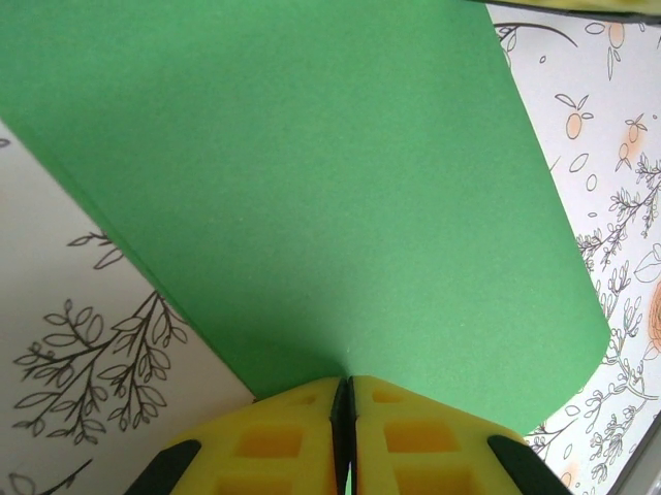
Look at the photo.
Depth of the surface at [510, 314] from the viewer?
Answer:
The camera is 122 millimetres from the surface at [510, 314].
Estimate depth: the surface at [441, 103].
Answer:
Maybe 96 millimetres.
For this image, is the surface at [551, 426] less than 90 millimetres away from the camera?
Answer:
No.
